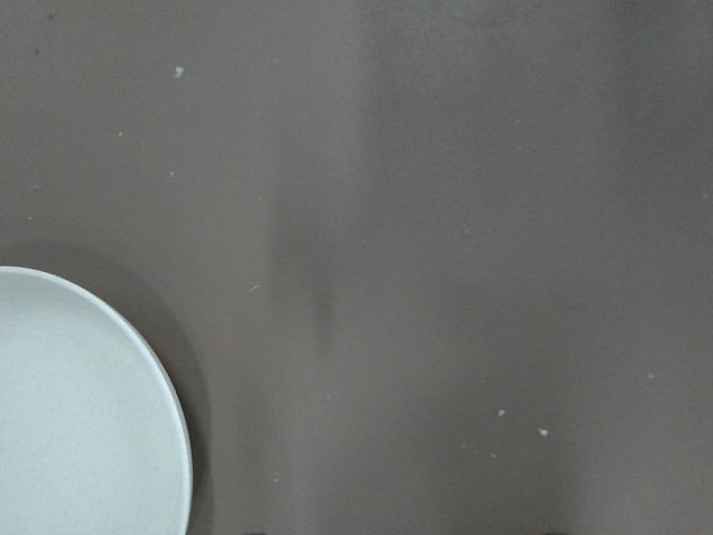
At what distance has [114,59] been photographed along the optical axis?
27.5cm

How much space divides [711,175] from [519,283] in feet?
0.299

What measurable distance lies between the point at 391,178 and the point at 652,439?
0.539 ft

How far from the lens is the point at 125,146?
27.4 centimetres

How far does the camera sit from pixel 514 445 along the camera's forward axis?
235 mm

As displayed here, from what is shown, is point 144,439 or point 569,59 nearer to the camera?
point 569,59

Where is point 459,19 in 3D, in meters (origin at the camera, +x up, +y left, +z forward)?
(0.115, -0.048, 0.239)

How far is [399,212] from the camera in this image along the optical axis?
24.5 centimetres

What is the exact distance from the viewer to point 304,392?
25.5 centimetres

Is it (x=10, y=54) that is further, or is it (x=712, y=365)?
(x=10, y=54)

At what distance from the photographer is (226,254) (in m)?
0.263

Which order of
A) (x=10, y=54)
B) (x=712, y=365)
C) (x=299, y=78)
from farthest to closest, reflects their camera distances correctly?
(x=10, y=54) > (x=299, y=78) > (x=712, y=365)

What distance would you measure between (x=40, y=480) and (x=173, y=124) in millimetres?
205

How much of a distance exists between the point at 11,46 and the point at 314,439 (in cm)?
27.5

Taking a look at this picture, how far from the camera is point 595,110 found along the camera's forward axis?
22.7 centimetres

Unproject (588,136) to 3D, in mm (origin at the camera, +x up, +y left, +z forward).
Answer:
(57, -103, 228)

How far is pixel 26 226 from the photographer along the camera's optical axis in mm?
288

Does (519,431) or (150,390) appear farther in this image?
(150,390)

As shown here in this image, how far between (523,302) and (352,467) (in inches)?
4.48

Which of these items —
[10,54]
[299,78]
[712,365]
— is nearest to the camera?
[712,365]

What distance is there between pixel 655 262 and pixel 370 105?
0.482ft

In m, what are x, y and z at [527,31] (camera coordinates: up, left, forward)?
(0.106, -0.078, 0.233)

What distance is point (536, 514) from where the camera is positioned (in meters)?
0.233
